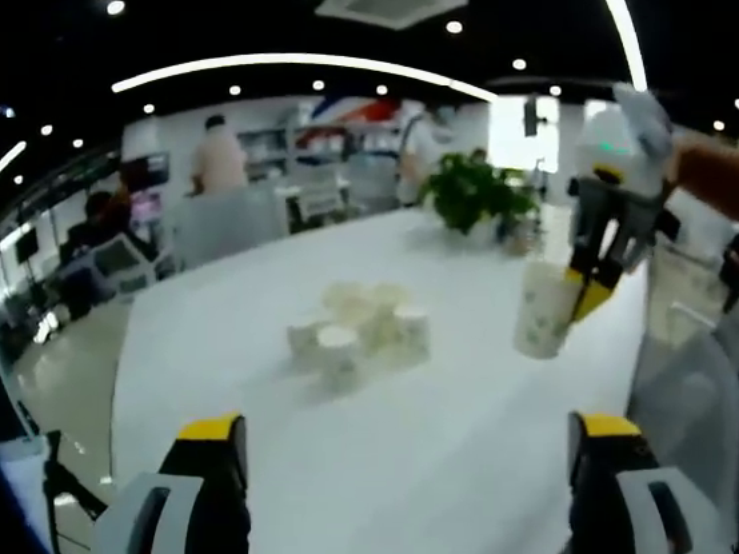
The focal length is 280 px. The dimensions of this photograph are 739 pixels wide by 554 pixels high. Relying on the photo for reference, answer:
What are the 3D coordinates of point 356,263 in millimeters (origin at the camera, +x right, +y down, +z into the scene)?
(-36, -38, 816)

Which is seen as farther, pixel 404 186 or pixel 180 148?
pixel 180 148

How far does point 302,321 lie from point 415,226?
86.0cm

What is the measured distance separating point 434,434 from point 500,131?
6.192 metres

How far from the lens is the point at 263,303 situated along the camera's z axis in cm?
63.6

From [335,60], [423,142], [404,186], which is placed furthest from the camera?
[335,60]

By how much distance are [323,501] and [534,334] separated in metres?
0.272

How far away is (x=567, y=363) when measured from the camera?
362 mm

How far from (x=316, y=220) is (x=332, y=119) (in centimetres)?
321.4

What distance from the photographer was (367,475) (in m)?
0.253

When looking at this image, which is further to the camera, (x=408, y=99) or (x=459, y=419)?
(x=408, y=99)

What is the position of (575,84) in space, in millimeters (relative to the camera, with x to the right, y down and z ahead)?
(3227, -3302, 2933)

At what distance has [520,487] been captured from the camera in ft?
0.675

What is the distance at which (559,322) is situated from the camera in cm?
20.6

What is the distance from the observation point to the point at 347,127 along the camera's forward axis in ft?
17.017

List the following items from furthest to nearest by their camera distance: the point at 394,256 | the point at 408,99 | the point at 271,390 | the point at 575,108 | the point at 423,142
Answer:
1. the point at 408,99
2. the point at 575,108
3. the point at 423,142
4. the point at 394,256
5. the point at 271,390

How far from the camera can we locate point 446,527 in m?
0.185

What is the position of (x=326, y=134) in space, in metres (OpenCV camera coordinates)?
(-0.895, -2.771, 5.002)

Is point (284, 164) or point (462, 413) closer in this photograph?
point (462, 413)

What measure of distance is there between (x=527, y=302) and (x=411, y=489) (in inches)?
8.77

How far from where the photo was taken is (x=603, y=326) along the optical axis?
42.9cm

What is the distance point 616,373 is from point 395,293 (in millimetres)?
408

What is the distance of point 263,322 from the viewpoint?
0.560 m
